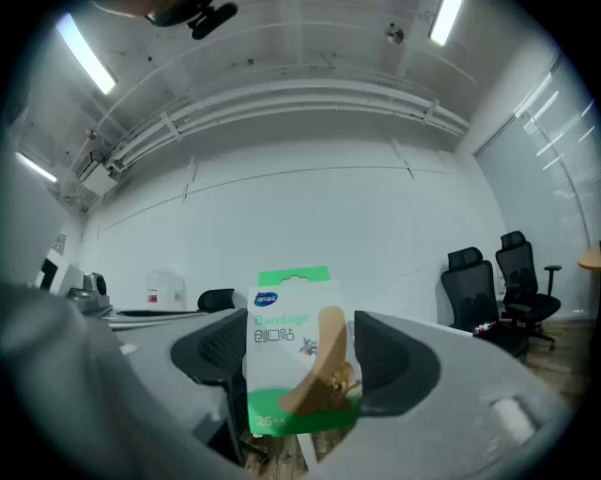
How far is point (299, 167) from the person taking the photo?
4.321ft

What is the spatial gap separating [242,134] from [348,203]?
1571 millimetres

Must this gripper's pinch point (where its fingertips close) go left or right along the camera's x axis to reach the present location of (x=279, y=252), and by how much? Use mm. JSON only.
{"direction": "left", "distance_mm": 168}

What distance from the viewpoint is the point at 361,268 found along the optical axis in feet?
3.460

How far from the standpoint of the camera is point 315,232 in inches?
44.63

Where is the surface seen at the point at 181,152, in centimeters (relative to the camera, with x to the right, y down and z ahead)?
(-168.7, -121.7, 144.8)

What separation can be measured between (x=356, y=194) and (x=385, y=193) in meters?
0.321

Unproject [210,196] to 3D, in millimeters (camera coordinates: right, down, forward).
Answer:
(-894, -418, 1223)

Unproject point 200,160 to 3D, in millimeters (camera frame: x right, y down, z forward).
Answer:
(-1223, -944, 1369)

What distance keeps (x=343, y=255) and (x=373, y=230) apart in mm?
359

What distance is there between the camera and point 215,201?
1208 millimetres

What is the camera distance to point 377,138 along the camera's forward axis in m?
1.497

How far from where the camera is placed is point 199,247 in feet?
3.559

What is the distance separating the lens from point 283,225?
114.5 centimetres

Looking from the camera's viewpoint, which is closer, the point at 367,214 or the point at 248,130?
the point at 367,214

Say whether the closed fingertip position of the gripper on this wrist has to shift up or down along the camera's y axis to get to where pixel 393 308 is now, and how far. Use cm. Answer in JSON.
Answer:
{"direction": "down", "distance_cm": 51.6}

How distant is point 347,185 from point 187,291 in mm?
1734

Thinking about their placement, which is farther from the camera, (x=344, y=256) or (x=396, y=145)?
(x=396, y=145)

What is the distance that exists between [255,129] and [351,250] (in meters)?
1.839

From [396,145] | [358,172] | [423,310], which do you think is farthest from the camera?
[396,145]

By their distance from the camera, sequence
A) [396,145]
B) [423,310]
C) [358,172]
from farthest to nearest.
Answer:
[396,145] > [358,172] > [423,310]

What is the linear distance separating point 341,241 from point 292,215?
0.455 m

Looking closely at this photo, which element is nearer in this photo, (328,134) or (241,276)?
(241,276)

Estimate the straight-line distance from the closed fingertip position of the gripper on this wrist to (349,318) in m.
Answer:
1.070

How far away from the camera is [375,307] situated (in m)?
0.970

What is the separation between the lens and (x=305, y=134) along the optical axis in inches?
57.98

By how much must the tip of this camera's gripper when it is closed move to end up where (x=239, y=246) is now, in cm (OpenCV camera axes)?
(-49.6, 0.6, 98.8)
